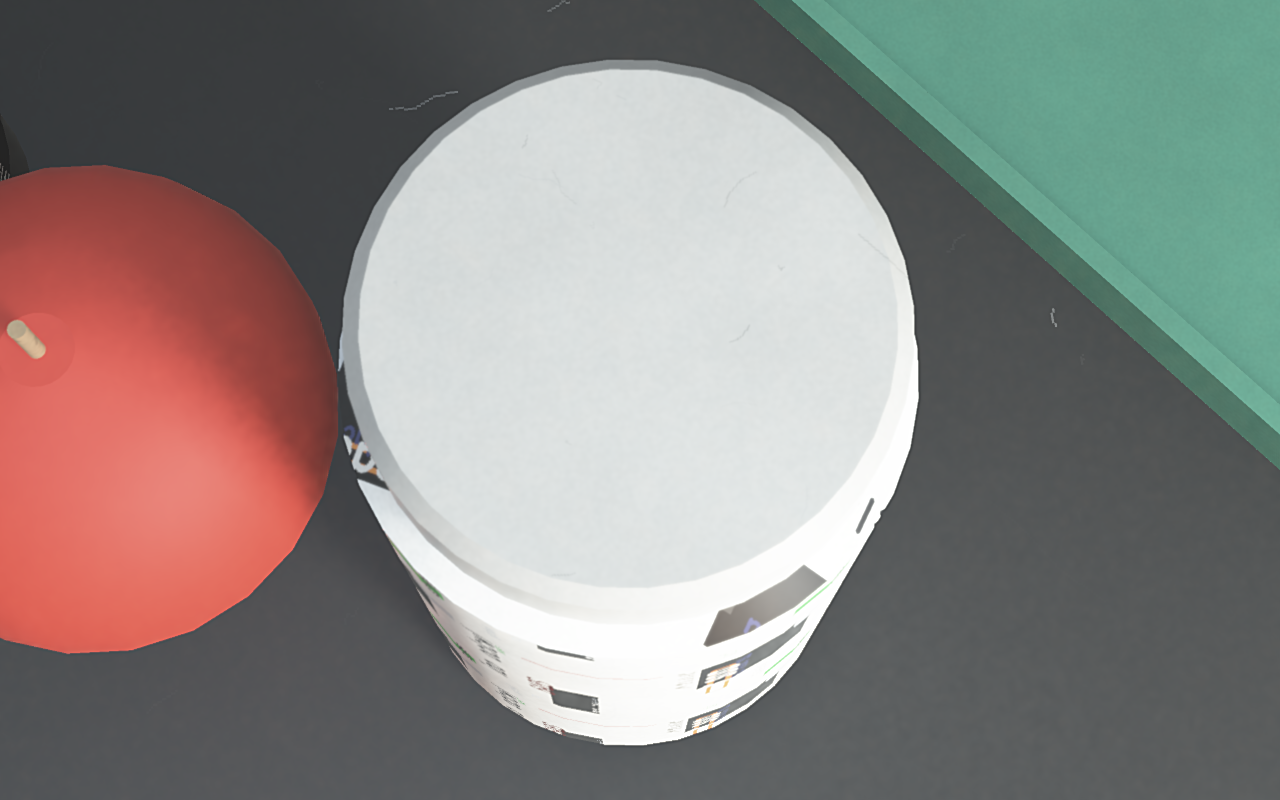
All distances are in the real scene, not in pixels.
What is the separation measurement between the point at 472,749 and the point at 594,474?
0.440 ft

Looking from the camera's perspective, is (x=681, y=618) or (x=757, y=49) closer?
(x=681, y=618)

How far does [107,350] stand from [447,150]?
0.083m

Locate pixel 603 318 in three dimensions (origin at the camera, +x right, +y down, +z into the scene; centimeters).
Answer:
(-0.4, -0.9, 23.8)

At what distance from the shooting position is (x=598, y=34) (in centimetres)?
38.7

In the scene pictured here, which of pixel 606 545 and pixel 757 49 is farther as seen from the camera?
pixel 757 49

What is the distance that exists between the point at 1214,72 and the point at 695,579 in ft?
0.636

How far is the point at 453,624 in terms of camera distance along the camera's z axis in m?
0.281

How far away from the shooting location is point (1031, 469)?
0.369 metres

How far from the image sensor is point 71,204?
314 mm

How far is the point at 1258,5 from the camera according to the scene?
38.6 centimetres

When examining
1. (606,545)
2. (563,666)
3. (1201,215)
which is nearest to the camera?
(606,545)

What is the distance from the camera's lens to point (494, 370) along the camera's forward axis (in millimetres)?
236

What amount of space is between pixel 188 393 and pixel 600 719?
2.91 inches

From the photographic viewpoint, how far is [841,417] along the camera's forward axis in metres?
0.235

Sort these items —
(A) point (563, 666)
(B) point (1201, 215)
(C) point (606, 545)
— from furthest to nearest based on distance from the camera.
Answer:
(B) point (1201, 215) → (A) point (563, 666) → (C) point (606, 545)

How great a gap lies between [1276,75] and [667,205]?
0.595 feet

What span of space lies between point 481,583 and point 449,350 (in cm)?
2.7

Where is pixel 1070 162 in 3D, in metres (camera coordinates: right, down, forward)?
(0.074, -0.041, 0.379)

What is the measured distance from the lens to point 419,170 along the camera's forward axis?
0.242m

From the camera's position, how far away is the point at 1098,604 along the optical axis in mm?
363

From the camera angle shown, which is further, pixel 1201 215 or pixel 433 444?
pixel 1201 215

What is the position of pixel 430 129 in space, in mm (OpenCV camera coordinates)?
(-36, -47, 383)
